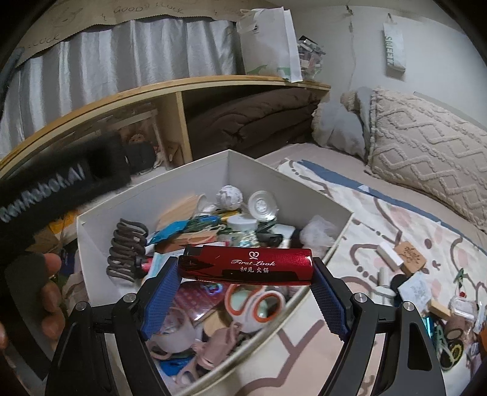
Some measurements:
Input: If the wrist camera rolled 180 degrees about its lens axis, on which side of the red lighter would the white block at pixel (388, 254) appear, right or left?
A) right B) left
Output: B) left
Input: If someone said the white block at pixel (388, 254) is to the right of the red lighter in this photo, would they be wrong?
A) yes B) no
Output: B) no
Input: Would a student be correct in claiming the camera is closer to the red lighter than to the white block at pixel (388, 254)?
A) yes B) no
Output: A) yes
